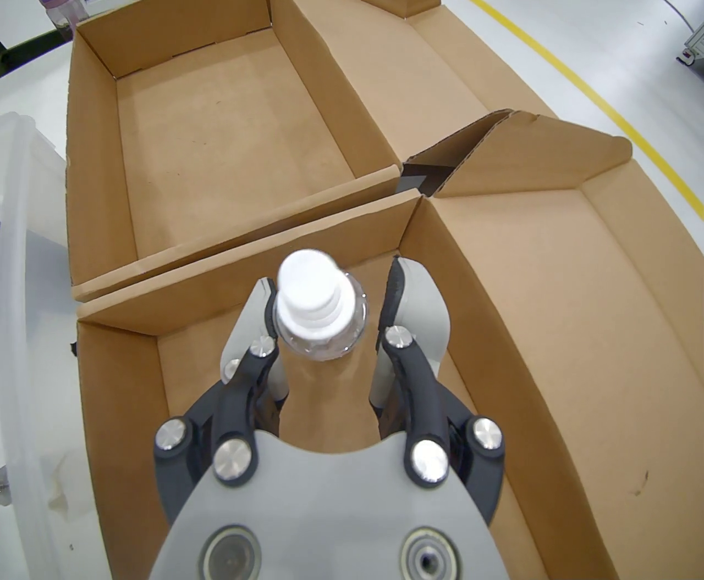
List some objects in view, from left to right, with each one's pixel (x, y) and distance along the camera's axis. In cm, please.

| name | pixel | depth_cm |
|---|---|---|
| brown cardboard box | [204, 128] | 26.3 |
| brown cardboard box | [571, 289] | 16.5 |

